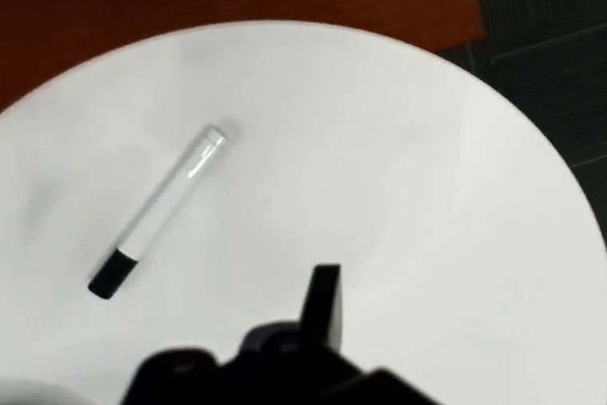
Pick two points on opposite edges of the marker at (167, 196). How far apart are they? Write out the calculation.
Physical size ≈ 14.0 cm
Endpoints: (94, 294), (218, 128)
Size in pixels = √((218 − 94)² + (294 − 128)²) = 207 px
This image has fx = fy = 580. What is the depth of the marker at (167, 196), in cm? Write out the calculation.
Distance from the camera = focal length × physical size ÷ size in pixels = 580 × 14.0 ÷ 207 = 39.2 cm
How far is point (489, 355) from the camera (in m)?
0.529
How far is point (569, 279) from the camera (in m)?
0.528
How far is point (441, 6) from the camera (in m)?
1.220
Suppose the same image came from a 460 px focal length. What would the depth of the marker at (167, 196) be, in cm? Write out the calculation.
Distance from the camera = focal length × physical size ÷ size in pixels = 460 × 14.0 ÷ 207 = 31.1 cm
